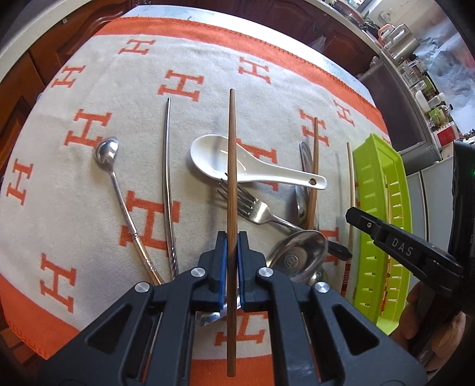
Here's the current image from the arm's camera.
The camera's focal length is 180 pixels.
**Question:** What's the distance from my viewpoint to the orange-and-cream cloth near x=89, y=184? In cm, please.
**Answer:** That's 12.0 centimeters.

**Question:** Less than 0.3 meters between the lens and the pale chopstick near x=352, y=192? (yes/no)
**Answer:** Yes.

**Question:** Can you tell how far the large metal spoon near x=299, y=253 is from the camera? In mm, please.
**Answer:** Its depth is about 144 millimeters.

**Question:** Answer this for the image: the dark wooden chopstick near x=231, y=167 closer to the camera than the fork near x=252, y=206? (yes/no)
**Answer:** Yes.

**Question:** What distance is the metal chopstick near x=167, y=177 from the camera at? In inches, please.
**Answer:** About 5.5 inches.

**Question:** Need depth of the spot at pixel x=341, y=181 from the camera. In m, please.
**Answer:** It's 0.204 meters away.

